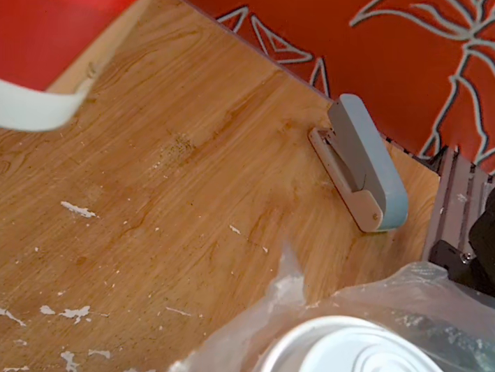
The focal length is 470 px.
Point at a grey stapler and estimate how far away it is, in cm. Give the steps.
Location: (362, 164)
Edges: (330, 108), (394, 230)
Apparent span = sqrt((394 - 330)^2 + (230 - 108)^2) = 138 px
True span: about 15.0 cm
Distance = focal length * true span / apparent span = 470 * 15.0 / 138 = 51.1 cm
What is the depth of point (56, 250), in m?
0.36
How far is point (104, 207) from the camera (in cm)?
39.8
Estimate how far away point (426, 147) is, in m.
0.72
